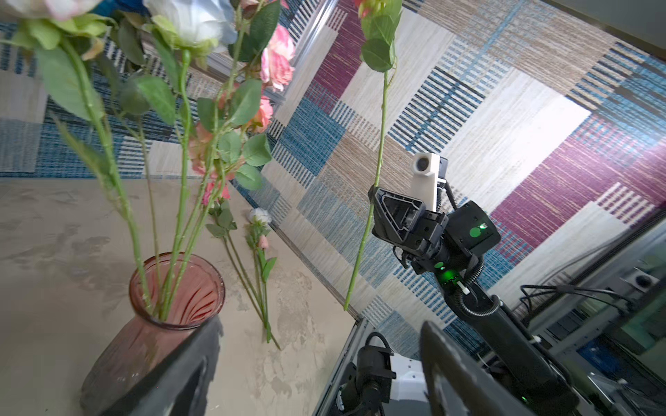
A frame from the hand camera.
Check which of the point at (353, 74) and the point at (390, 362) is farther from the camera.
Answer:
The point at (353, 74).
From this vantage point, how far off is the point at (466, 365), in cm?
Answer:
Around 7.2 centimetres.
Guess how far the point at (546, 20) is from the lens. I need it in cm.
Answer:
Around 55.7 centimetres.
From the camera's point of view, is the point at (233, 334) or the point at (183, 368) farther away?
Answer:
The point at (233, 334).
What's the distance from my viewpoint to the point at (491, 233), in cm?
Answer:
Around 36.2 centimetres.
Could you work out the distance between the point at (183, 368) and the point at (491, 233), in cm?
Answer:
Around 42.5 centimetres.
